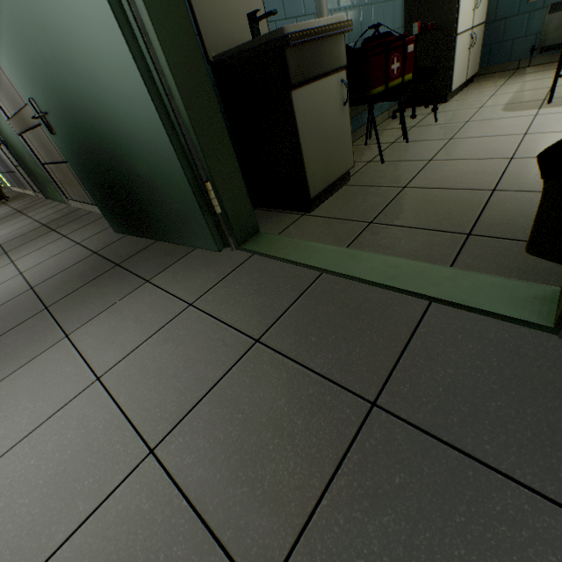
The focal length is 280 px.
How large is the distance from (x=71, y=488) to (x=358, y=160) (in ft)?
9.22

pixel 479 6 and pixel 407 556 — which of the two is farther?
pixel 479 6

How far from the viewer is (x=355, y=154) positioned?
9.05ft

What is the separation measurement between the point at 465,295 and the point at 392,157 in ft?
5.93

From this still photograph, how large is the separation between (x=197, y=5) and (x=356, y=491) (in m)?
2.34

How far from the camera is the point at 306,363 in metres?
1.00

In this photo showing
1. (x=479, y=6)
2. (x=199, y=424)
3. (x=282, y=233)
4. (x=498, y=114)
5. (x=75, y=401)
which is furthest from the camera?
(x=479, y=6)

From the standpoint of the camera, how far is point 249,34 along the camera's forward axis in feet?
6.11

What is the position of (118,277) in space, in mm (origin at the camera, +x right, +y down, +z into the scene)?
(-1109, -21, 1913)

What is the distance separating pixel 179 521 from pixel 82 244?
2.69m

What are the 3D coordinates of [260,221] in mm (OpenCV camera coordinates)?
(-151, -434, 2059)

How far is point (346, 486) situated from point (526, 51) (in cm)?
576

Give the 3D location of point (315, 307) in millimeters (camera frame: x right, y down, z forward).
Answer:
(150, 116, 1214)

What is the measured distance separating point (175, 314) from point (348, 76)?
213cm

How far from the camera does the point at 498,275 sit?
110 centimetres

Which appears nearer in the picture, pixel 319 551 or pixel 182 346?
pixel 319 551

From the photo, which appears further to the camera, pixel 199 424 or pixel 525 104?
pixel 525 104

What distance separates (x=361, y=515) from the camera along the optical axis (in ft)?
2.12

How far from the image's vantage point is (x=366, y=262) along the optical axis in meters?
1.32

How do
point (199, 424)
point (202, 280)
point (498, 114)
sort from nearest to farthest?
point (199, 424), point (202, 280), point (498, 114)

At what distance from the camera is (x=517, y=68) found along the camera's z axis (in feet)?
13.0

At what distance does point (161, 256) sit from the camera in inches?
79.0

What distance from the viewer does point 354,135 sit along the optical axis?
307 cm
